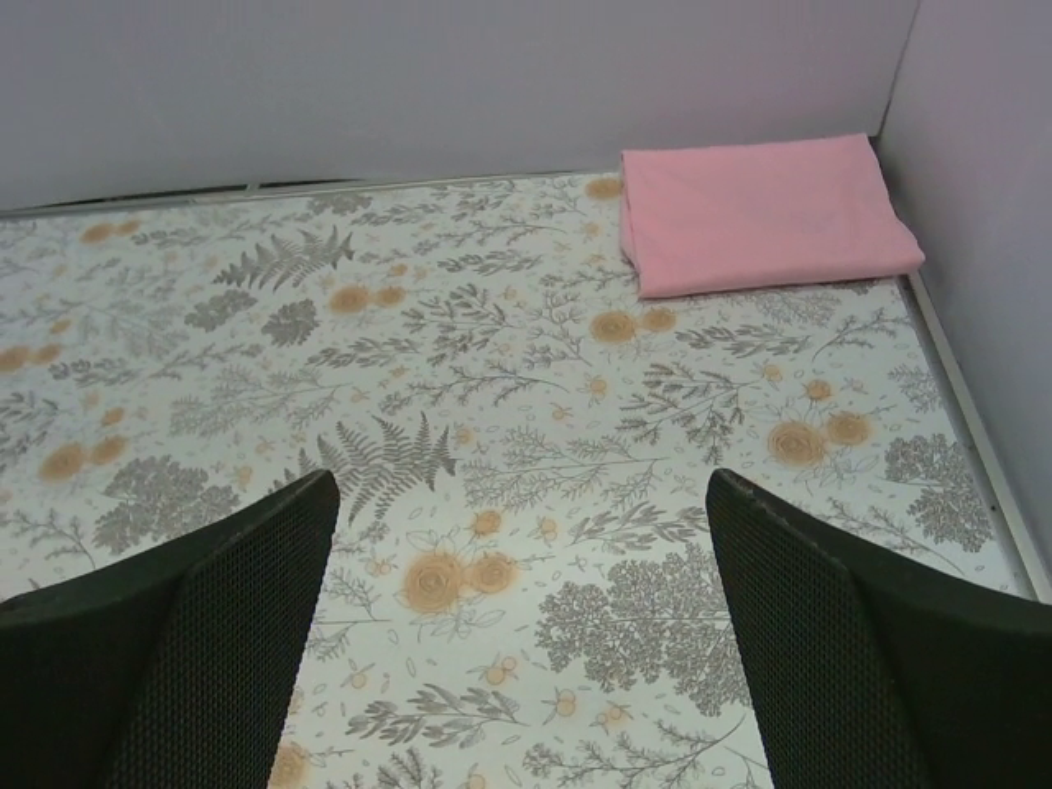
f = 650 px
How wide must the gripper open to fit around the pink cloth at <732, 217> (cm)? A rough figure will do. 24 cm
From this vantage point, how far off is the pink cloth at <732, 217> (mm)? 594 mm
